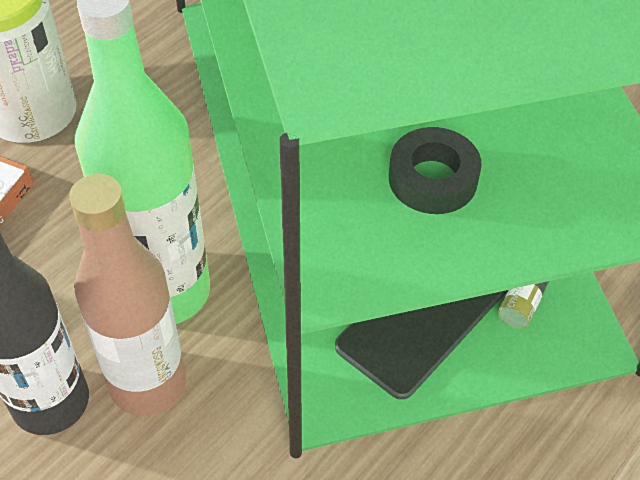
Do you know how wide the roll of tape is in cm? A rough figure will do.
Something like 6 centimetres.
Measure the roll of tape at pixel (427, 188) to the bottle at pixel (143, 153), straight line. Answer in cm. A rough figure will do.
Roughly 18 centimetres in a straight line.
